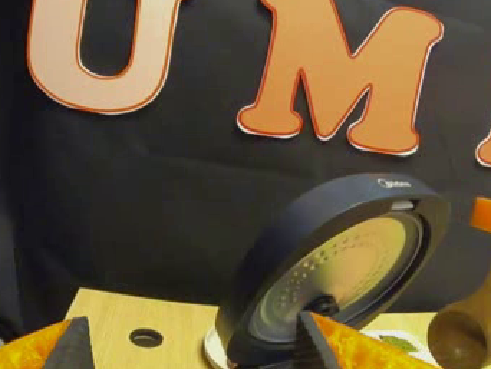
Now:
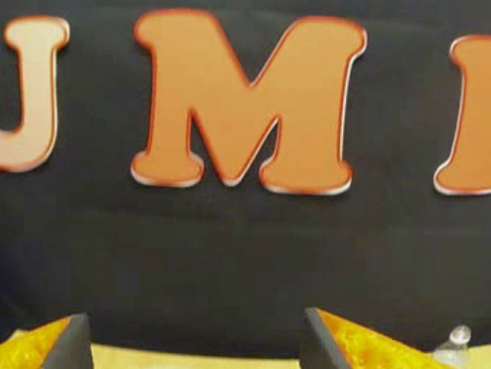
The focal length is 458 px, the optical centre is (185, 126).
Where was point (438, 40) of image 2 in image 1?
[490, 40]
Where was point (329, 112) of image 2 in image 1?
[409, 87]
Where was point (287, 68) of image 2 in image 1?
[382, 45]
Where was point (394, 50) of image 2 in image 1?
[457, 43]
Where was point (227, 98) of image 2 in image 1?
[332, 64]
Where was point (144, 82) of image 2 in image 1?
[261, 41]
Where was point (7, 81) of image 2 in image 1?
[119, 24]
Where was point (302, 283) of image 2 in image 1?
hidden
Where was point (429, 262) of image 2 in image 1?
[464, 222]
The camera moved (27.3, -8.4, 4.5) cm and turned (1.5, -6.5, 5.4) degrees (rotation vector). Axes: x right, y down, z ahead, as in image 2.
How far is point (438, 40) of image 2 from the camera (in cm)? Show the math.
In image 1: (490, 40)
Lens distortion: too large to triangulate
Depth ≈ 66.2 cm
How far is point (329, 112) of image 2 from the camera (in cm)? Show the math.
In image 1: (409, 87)
Lens distortion: too large to triangulate
Depth ≈ 70.1 cm
